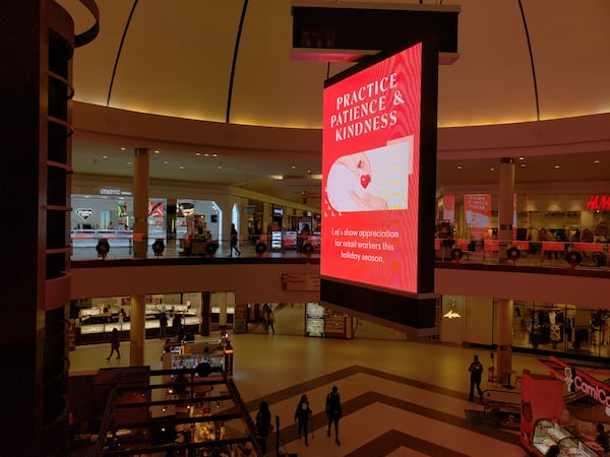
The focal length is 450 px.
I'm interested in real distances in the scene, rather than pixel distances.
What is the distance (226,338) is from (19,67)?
13.0 meters

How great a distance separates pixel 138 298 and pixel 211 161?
5911 mm

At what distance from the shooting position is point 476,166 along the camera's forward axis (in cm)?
1711

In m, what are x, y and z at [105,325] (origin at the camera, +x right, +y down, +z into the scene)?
(-9.16, 4.45, 20.66)

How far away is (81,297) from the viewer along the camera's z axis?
1324 centimetres

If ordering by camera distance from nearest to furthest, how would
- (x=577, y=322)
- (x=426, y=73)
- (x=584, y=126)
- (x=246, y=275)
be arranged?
(x=426, y=73), (x=584, y=126), (x=246, y=275), (x=577, y=322)

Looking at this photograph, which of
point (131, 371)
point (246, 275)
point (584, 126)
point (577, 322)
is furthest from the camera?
point (577, 322)

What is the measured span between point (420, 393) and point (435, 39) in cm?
1283

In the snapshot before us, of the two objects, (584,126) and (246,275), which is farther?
(246,275)

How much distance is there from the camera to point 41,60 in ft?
13.6

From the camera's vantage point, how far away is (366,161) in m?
4.17

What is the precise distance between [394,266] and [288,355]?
15504mm

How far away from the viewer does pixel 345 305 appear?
450 centimetres

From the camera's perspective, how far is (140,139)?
14.5 meters

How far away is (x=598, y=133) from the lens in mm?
13133

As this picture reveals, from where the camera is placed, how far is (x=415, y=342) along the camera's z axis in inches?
843

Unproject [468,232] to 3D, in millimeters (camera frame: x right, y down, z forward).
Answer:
(7192, 157, 19859)

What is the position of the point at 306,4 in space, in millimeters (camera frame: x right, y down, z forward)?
(16, -2317, 4656)

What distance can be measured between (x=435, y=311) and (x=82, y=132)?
42.7 ft

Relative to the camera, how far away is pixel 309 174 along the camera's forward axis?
2017 centimetres

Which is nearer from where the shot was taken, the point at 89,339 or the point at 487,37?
the point at 487,37

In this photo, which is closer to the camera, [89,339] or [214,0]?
[214,0]

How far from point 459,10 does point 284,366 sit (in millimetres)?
14668
